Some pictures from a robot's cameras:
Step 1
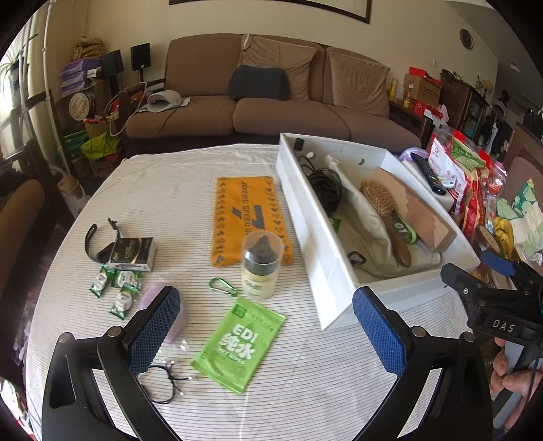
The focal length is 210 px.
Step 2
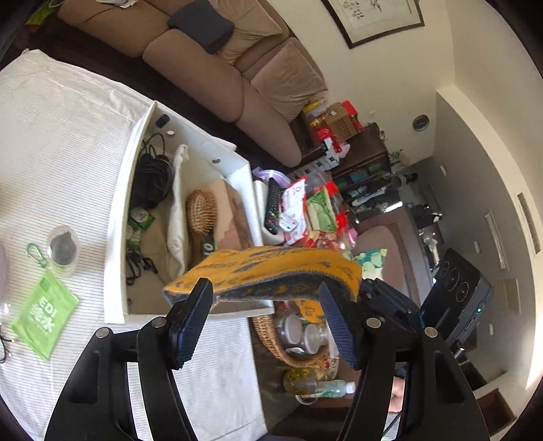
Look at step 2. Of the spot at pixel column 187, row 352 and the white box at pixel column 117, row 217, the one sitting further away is the white box at pixel column 117, row 217.
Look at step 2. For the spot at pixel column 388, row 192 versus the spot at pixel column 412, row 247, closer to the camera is the spot at pixel column 412, row 247.
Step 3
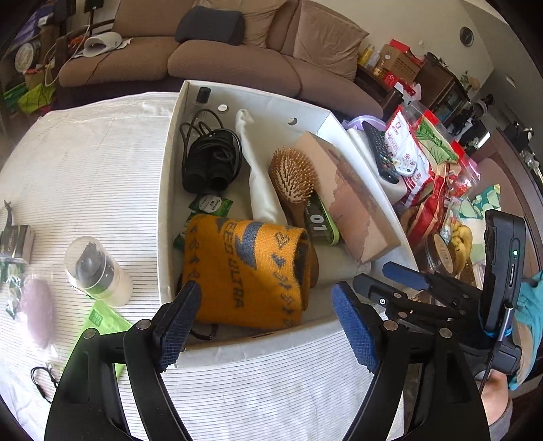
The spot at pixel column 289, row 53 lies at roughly 105 centimetres from the camera.
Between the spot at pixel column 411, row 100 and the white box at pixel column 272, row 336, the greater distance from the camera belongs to the spot at pixel column 411, row 100.
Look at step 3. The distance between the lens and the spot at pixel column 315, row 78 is 90 centimetres.
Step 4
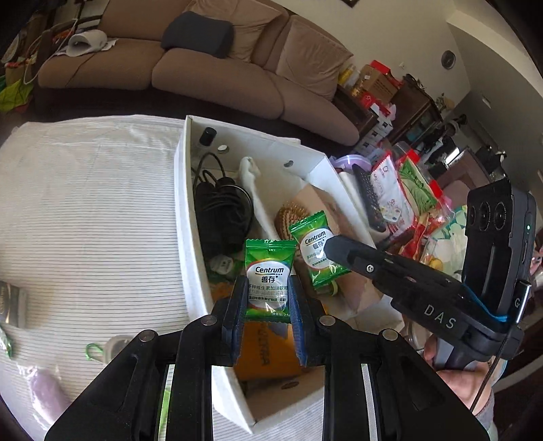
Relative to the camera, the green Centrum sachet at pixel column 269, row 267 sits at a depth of 13 centimetres.
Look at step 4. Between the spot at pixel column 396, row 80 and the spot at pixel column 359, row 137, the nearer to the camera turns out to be the spot at pixel column 359, row 137.
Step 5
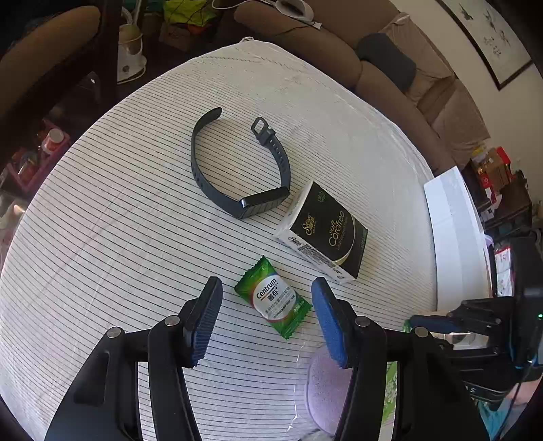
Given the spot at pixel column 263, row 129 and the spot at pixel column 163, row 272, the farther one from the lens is the spot at pixel column 263, row 129.
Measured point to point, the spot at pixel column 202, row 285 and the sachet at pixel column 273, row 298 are 5 centimetres apart.
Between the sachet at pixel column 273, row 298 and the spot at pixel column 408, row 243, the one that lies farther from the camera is the spot at pixel column 408, row 243.
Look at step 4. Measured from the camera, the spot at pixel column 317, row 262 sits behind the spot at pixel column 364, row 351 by 10 centimetres.
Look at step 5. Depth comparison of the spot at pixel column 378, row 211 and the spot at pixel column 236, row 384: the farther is the spot at pixel column 378, row 211.
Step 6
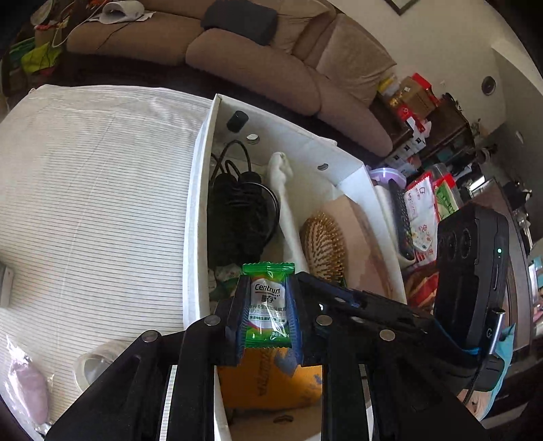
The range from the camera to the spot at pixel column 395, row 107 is 133 centimetres.
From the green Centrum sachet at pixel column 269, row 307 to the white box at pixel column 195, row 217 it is 9 centimetres.
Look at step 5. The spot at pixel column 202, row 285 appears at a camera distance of 13 centimetres.
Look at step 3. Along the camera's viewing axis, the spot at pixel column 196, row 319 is 18 centimetres out.
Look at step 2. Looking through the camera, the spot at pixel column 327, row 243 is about 62 centimetres away.
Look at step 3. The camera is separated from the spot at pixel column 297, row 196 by 28 centimetres.
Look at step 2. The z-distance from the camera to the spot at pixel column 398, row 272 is 149 centimetres.
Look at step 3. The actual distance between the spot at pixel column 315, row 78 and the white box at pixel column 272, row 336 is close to 119 centimetres.
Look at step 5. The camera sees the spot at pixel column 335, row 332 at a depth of 8 centimetres.
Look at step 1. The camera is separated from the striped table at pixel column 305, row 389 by 19 centimetres.
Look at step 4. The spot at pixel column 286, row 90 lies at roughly 99 centimetres from the camera.
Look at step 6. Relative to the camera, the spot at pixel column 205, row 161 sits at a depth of 18 centimetres.
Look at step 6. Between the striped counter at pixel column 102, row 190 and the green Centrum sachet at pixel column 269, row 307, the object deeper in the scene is the striped counter.
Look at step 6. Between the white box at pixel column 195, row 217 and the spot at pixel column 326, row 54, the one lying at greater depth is the spot at pixel column 326, row 54.
